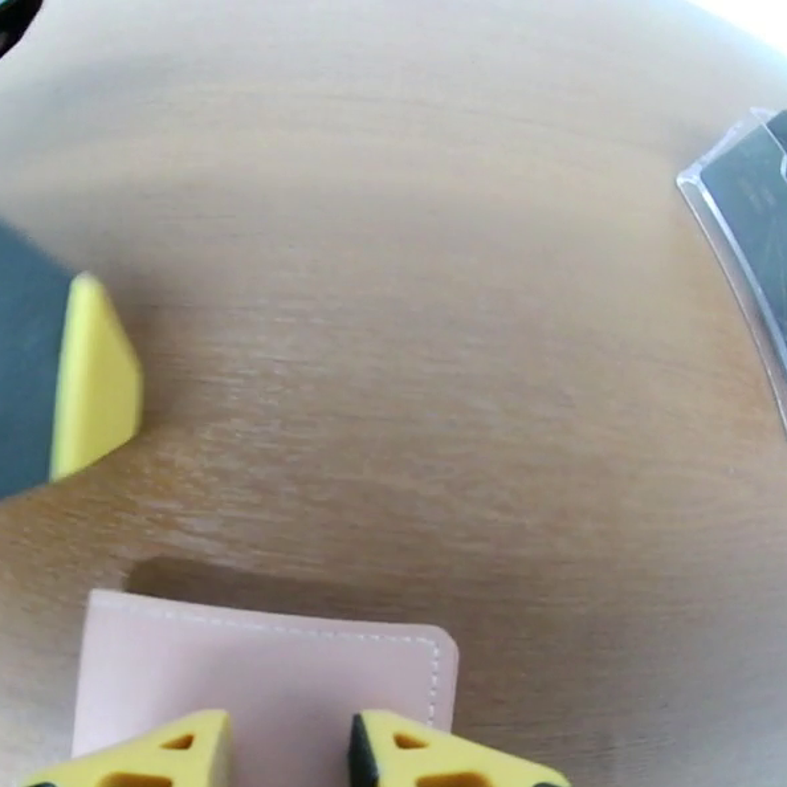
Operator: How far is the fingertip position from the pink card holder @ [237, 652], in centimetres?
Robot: 2.5 centimetres.
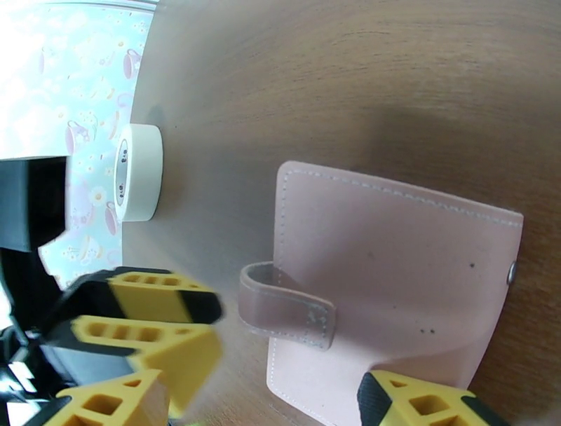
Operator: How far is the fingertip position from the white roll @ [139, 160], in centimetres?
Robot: 26.4 centimetres.
